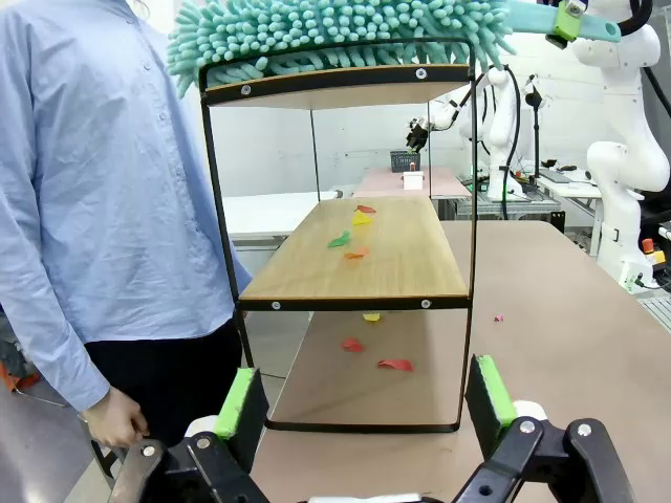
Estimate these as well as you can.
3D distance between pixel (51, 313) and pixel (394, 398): 407 mm
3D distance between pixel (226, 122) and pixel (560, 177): 2275 mm
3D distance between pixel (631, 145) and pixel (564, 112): 2850 mm
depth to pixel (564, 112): 2918 mm
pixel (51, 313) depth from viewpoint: 334 mm
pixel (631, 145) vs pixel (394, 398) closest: pixel (394, 398)
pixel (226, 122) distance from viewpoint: 2408 mm
